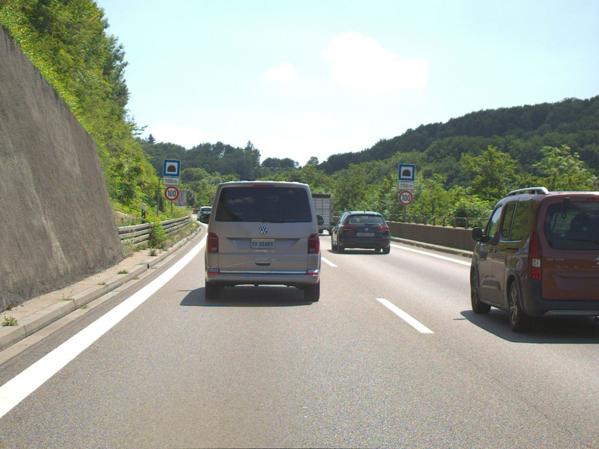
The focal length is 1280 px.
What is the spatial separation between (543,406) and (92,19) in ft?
211

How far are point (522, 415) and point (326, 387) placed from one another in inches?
74.5

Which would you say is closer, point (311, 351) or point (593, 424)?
point (593, 424)

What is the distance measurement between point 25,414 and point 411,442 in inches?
114

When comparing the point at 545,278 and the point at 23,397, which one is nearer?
the point at 23,397

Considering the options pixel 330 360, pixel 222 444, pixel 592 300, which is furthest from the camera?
pixel 592 300

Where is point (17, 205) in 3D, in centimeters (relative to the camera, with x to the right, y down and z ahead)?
(-408, -26, 1848)

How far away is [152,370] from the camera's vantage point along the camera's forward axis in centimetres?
1173

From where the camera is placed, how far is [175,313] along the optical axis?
58.9 ft

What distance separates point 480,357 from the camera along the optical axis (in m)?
13.4

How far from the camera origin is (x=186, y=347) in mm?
13623

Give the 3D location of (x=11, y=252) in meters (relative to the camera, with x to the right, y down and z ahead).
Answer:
(-3.89, 0.38, 17.28)

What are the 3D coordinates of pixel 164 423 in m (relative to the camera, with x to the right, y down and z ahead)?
(-0.95, 1.39, 9.02)

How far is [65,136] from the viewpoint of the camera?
2514cm

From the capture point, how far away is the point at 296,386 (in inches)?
431

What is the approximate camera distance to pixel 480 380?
38.1 ft

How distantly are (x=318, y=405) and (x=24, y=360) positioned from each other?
12.3 feet

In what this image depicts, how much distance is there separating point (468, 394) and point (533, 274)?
485 centimetres

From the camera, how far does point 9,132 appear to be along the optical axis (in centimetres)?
1925

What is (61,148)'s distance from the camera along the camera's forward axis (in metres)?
24.1

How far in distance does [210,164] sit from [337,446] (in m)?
55.2

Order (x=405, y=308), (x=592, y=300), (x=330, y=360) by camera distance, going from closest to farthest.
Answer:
(x=330, y=360), (x=592, y=300), (x=405, y=308)

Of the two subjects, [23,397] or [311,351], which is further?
[311,351]
